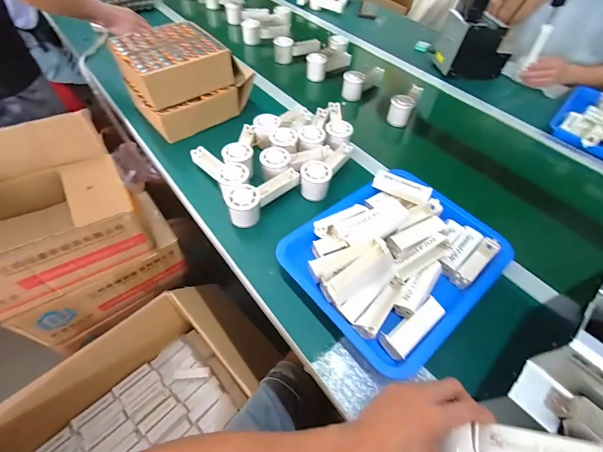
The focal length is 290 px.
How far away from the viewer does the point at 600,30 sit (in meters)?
0.987

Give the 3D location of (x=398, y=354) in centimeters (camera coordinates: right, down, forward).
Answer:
(12.7, 16.8, 38.5)

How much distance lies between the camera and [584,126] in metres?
0.743

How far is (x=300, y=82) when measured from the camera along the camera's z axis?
0.959 meters

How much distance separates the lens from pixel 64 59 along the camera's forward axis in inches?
52.96

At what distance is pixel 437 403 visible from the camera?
0.311 metres

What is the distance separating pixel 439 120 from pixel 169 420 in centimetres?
156.7

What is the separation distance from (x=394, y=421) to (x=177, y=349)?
83.1 cm

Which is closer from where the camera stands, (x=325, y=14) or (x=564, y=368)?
(x=564, y=368)

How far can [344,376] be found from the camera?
1.281 feet

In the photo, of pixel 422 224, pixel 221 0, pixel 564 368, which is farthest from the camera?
pixel 221 0

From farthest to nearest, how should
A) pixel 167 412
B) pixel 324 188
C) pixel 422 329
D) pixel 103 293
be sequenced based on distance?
pixel 167 412 > pixel 103 293 > pixel 324 188 > pixel 422 329

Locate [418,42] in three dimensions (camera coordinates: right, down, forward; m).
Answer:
(0.447, -0.703, 1.128)

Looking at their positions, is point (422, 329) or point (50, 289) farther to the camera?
point (50, 289)

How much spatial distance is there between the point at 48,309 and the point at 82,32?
919 millimetres

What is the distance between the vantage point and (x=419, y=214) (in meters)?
0.503

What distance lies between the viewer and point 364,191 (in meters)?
0.566

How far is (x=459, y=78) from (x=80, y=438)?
1.520m

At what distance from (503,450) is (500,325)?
0.254 metres

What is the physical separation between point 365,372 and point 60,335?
30.05 inches

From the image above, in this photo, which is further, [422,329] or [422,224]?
[422,224]

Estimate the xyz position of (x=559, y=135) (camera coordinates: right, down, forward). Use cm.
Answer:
(67.8, -23.9, 77.7)

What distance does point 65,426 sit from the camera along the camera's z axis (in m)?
0.790
